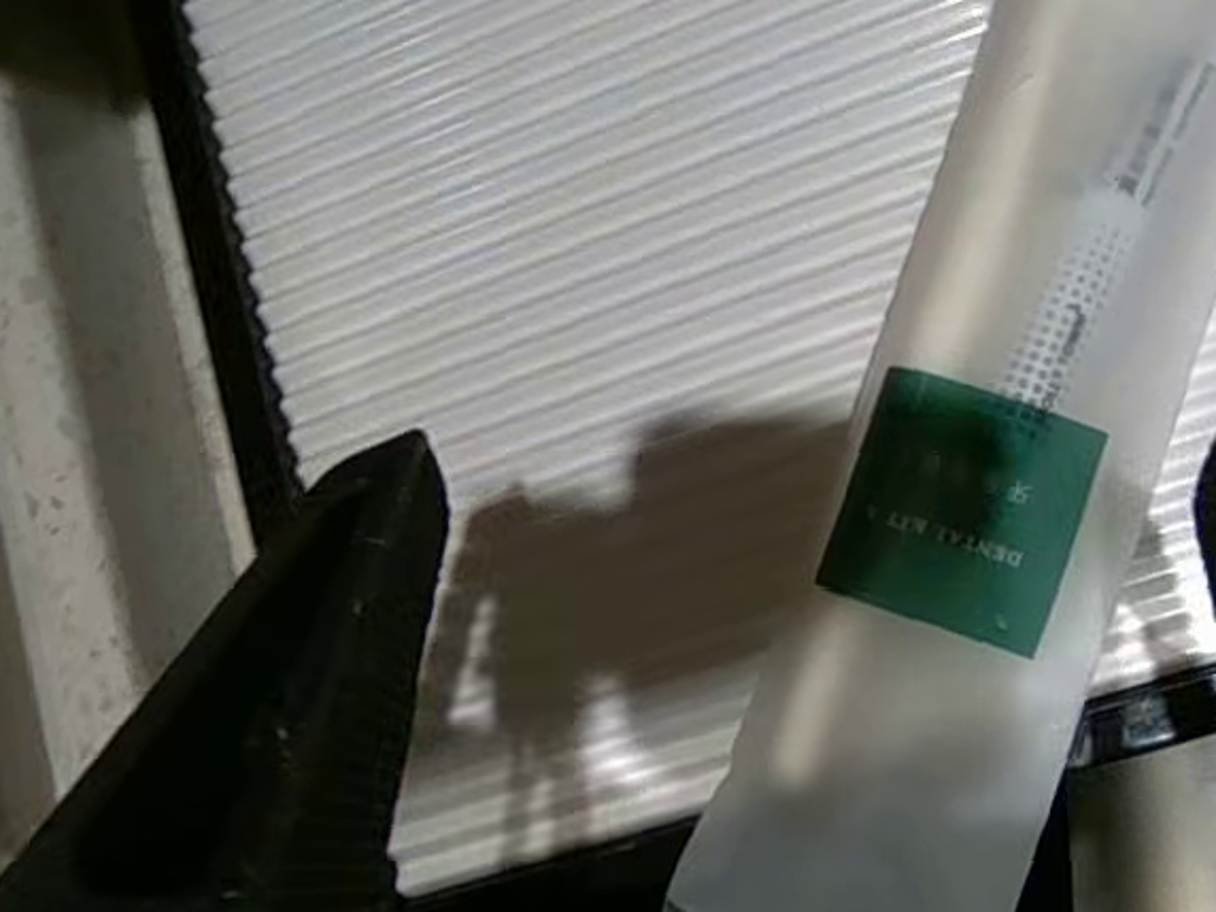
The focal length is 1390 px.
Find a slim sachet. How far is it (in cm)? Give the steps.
Pixel: (1027, 409)
Edges: (867, 378), (1155, 474)
Size in pixels = √((1155 − 867)² + (474 − 378)²) = 304 px
True size ≈ 3.6 cm
Depth = focal length × true size / size in pixels = 1390 × 3.6 / 304 = 16.5 cm
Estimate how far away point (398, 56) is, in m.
0.198
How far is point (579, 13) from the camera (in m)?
0.192
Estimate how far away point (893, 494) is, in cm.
16.4
